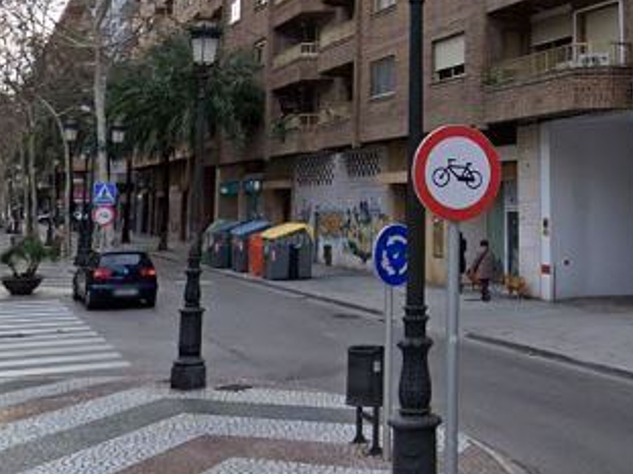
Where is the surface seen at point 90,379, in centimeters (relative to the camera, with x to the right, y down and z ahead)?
(-283, 176, 1050)

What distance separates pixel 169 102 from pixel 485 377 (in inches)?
1040

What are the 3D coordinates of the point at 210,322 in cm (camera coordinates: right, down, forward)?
(-210, 167, 1662)

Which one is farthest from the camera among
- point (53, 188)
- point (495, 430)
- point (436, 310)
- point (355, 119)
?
point (53, 188)

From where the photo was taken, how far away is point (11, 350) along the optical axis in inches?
508

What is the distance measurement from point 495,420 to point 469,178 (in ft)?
16.6

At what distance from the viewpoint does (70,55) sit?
3475cm

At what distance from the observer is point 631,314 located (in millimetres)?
17325

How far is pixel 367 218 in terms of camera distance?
28380mm

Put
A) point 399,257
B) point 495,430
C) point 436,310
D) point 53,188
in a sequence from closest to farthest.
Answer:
point 399,257, point 495,430, point 436,310, point 53,188

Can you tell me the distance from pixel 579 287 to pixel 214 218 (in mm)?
27319

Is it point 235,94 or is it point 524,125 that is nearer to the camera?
point 524,125

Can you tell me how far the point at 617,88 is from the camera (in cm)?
1749

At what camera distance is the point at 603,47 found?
17905 millimetres

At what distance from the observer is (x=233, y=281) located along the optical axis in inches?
1051

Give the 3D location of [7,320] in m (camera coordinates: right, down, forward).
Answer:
(-6.19, 1.63, 16.69)

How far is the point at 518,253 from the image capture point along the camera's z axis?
21562 millimetres

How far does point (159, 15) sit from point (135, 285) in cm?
2075

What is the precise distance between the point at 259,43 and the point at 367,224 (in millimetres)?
12158

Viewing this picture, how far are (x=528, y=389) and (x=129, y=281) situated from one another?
11.0m

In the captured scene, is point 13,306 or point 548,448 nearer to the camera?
point 548,448

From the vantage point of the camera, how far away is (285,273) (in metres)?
26.5

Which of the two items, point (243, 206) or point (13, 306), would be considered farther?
point (243, 206)
